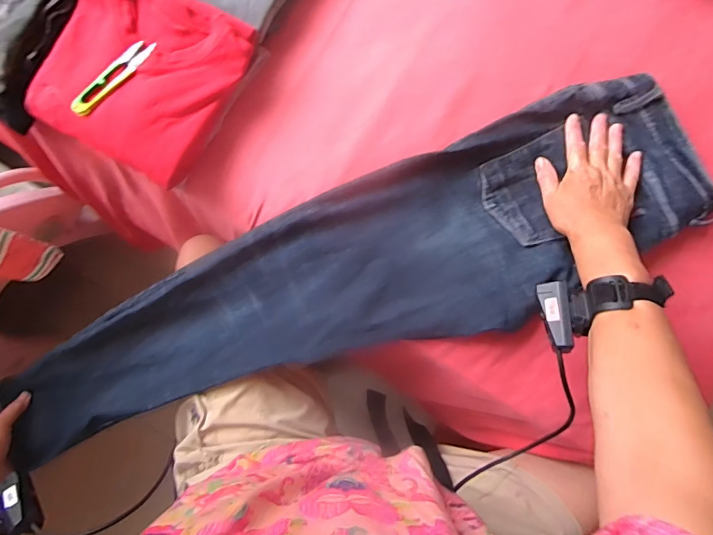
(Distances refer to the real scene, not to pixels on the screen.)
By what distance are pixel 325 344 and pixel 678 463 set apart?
353 mm

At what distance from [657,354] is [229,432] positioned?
46.9cm

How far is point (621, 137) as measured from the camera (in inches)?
20.56

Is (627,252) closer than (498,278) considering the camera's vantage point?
Yes

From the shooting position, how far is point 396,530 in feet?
1.043

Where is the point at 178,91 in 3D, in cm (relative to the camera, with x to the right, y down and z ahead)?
(-21.6, -21.4, 48.9)

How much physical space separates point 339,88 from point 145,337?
43.6 cm

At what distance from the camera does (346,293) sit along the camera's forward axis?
530mm

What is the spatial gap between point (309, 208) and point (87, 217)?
0.668 m

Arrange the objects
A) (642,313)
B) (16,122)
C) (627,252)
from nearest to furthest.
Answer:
(642,313), (627,252), (16,122)

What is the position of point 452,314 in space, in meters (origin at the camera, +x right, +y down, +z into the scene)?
(0.111, 0.054, 0.503)

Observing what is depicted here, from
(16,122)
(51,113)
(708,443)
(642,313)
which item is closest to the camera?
(708,443)

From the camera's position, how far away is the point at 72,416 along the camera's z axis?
0.576 meters

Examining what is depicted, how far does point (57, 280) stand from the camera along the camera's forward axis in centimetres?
88.0

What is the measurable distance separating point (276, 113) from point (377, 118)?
0.134 meters

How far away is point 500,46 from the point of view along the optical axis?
55.8cm

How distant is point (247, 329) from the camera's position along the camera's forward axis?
0.569 metres

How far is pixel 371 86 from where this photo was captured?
55.0 cm

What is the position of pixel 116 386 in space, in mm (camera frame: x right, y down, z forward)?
(-339, 167, 583)

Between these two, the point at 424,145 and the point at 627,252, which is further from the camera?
the point at 424,145

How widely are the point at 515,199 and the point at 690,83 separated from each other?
281 millimetres

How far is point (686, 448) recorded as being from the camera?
1.014 ft

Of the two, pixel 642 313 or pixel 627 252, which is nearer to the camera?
pixel 642 313
